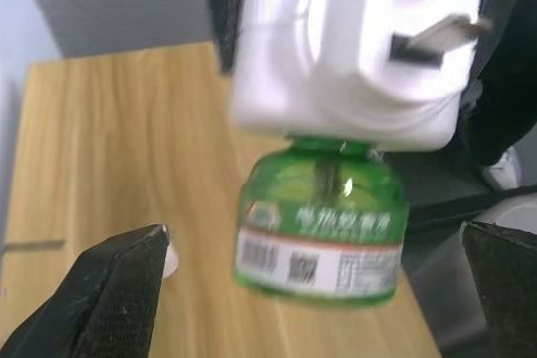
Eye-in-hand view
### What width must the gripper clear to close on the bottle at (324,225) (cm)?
roughly 3.8cm

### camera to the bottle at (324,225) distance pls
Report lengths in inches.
roughly 3.5in

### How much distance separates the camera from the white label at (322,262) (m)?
roughly 0.090m

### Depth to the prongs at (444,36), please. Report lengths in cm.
roughly 7.0cm

